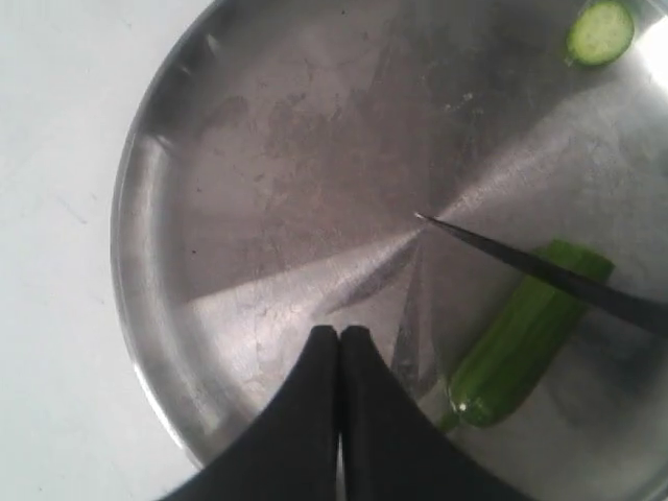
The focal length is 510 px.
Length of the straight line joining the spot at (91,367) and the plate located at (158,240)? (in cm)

6.1

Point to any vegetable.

(522,334)

